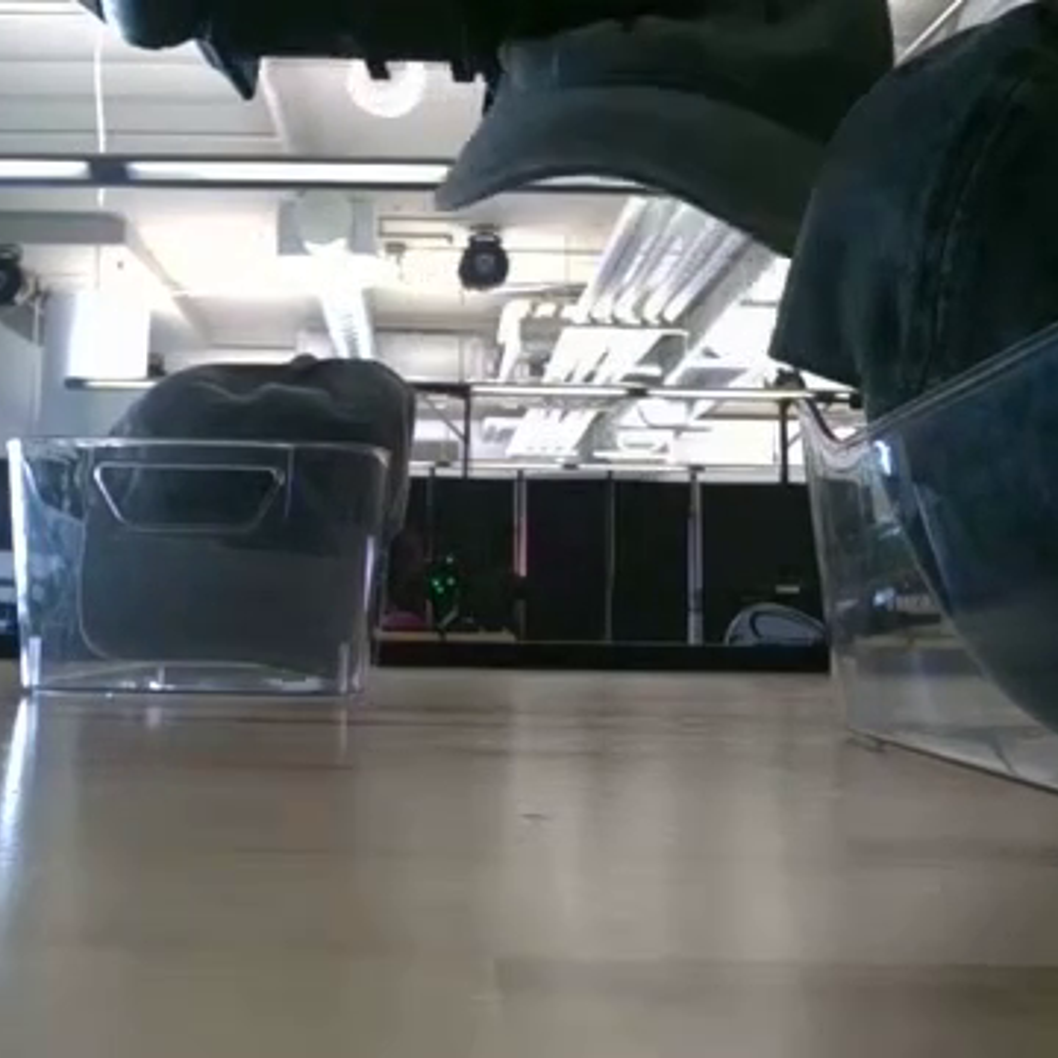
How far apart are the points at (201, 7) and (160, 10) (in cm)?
2.5
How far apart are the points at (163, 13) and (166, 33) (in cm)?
1.6
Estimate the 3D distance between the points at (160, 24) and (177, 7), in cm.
1.4
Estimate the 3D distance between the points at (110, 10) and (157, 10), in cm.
2.8
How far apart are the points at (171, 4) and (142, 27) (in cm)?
2.2
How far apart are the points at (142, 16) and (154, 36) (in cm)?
1.6
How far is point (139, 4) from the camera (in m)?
0.44
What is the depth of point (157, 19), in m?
0.45
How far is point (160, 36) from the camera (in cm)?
46.8
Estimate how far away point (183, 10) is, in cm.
45.6
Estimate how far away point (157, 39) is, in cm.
47.0
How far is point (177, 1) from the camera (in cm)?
44.7
